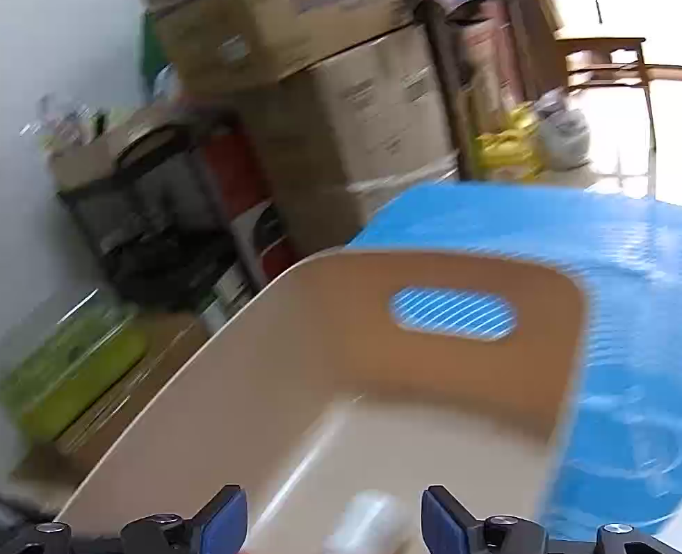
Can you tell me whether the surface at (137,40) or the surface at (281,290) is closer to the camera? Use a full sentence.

The surface at (137,40) and the surface at (281,290) differ in depth, and the closer of them is the surface at (281,290).

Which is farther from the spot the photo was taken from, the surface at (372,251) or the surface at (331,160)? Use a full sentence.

Of the surface at (372,251) and the surface at (331,160), the one sitting further away is the surface at (331,160).

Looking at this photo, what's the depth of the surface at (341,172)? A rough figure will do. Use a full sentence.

The surface at (341,172) is at a depth of 40 inches.

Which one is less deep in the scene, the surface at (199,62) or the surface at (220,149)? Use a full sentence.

Comparing the surface at (199,62) and the surface at (220,149), the smaller distance from the camera belongs to the surface at (199,62).

